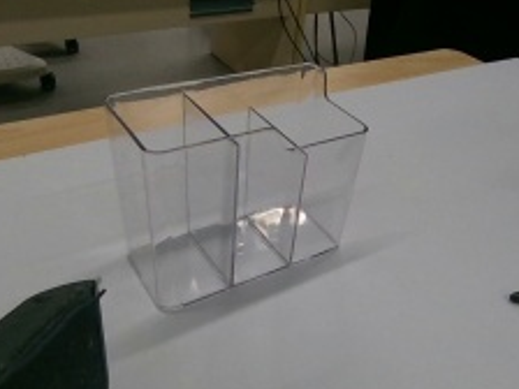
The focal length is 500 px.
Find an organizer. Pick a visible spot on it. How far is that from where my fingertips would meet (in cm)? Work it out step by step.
Where the fingertips would meet: at (319, 303), depth ≈ 11.4 cm
Organizer: at (239, 147), depth ≈ 23.1 cm
Forward = object depth - fingertip depth = 23.1 - 11.4 = 11.7 cm
Right of the fingertips ≈ -2.7 cm
Down from the fingertips ≈ -6.4 cm
Straight-line distance = √(forward² + right² + down²) = √(11.7² + (-2.7)² + (-6.4)²) = 13.6 cm
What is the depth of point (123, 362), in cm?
25.2
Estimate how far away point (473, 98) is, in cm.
53.4
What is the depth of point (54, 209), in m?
0.34
